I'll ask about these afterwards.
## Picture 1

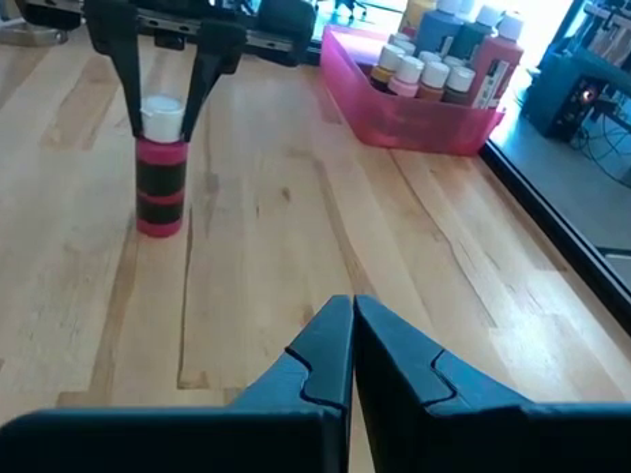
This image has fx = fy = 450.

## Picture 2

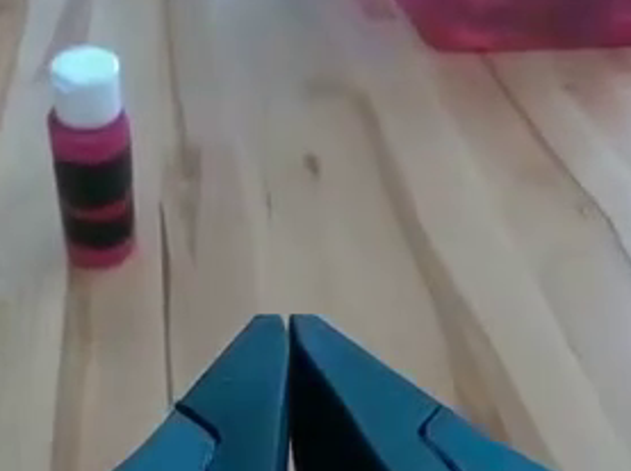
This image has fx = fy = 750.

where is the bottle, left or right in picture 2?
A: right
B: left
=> B: left
